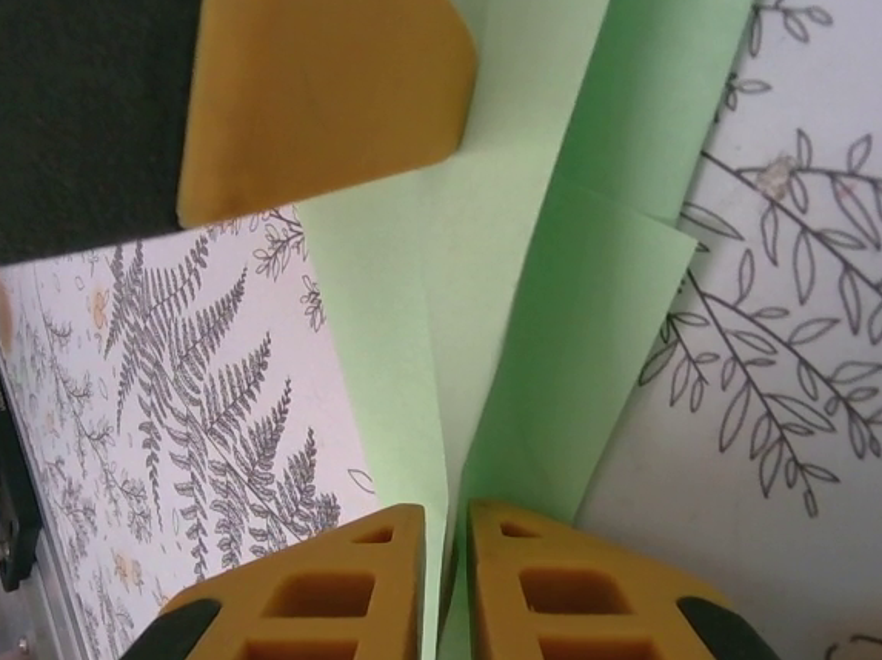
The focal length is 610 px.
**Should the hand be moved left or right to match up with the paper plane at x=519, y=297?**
Right

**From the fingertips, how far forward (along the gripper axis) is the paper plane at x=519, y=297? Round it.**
About 1 cm

